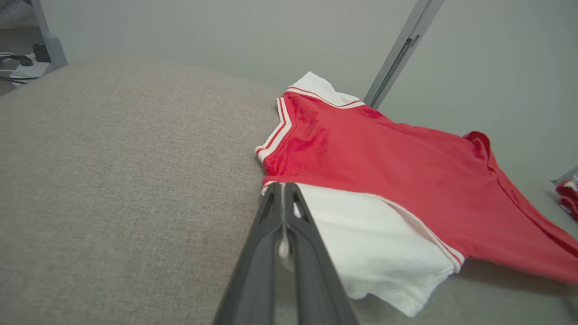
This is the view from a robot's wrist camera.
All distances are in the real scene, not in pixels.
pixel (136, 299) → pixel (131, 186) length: 9.2 cm
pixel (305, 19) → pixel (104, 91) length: 52.1 cm
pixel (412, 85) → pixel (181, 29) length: 72.1 cm
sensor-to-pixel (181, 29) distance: 60.2 cm
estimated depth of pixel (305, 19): 58.6 cm
